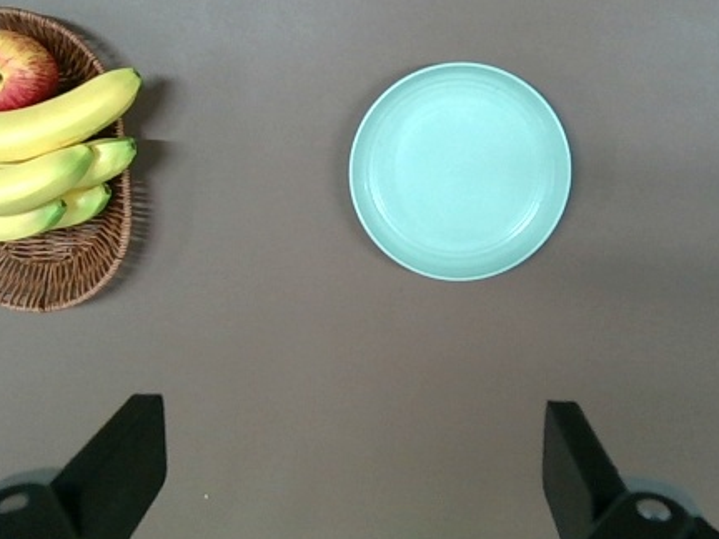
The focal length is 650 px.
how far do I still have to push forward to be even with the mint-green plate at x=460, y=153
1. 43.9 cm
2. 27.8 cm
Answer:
1.
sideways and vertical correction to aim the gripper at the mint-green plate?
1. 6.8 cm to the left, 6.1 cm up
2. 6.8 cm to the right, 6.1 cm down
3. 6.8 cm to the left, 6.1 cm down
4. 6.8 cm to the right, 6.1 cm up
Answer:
4.
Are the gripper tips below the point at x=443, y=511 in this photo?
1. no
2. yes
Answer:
1.
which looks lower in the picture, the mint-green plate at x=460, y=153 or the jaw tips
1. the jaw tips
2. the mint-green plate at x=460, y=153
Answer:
1.
